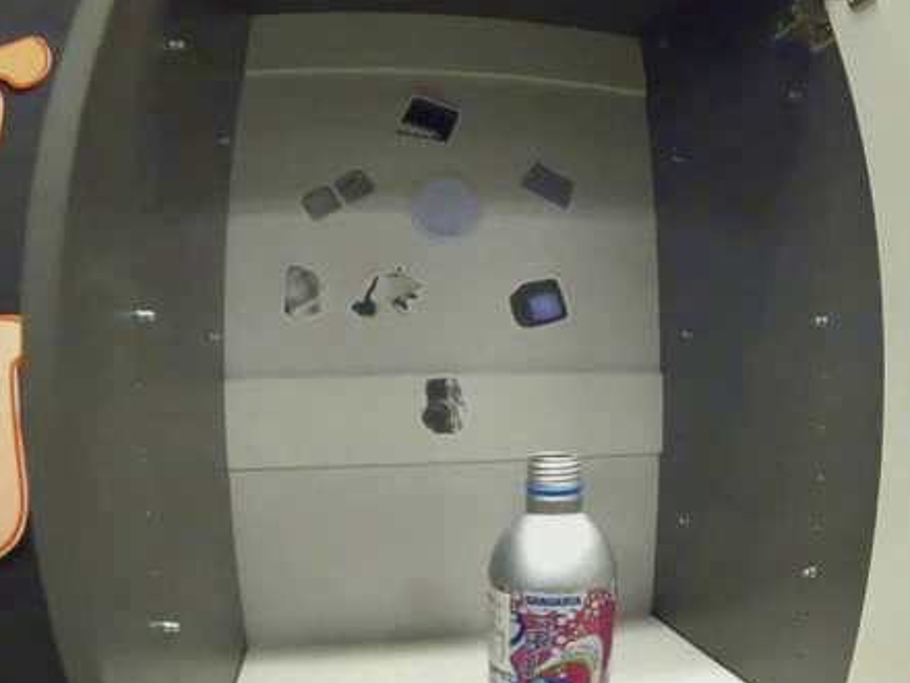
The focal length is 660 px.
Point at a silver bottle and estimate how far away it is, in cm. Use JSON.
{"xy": [551, 636], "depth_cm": 30.2}
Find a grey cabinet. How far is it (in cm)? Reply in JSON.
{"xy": [127, 512], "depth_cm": 26.6}
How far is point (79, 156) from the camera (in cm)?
19.4
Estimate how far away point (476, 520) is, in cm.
54.2
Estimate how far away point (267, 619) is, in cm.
51.6
